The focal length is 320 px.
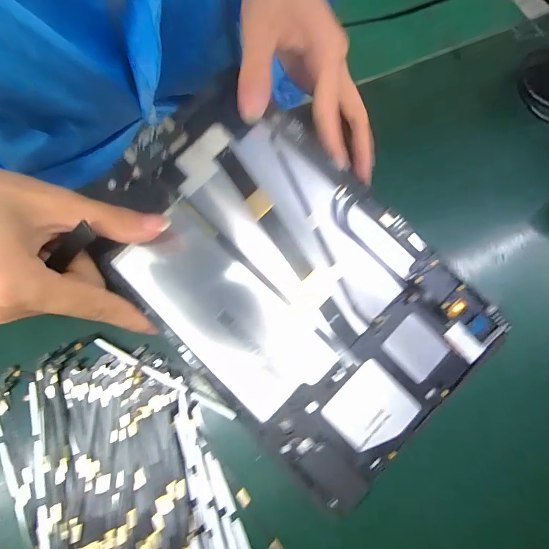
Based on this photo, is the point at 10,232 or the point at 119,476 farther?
the point at 119,476

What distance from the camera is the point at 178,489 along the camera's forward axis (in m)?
0.194

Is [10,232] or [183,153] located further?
[183,153]

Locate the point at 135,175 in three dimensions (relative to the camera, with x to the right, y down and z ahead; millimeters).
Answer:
(-86, -62, 196)

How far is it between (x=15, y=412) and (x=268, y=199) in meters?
0.208

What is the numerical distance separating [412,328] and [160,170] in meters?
0.181

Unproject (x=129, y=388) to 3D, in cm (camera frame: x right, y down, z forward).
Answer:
(-9.2, 7.2, 20.2)

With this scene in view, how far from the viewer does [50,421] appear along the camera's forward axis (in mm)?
200

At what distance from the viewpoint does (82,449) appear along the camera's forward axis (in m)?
0.197

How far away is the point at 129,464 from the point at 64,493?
4.2 centimetres

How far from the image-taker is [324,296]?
0.197m

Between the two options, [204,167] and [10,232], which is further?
[204,167]

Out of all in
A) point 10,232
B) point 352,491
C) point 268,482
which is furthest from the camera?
point 268,482

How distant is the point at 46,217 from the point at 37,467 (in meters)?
0.154

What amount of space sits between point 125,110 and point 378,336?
0.311m

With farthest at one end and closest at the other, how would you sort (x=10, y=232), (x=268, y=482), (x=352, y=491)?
(x=268, y=482), (x=352, y=491), (x=10, y=232)

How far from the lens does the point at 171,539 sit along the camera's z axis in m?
0.187

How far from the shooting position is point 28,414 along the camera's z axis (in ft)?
0.655

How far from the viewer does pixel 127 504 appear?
0.188 m

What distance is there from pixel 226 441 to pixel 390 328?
0.126 metres

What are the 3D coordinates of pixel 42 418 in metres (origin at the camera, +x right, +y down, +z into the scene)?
(-0.146, 0.091, 0.199)

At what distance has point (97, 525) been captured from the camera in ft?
0.608

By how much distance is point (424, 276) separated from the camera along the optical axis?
197 mm
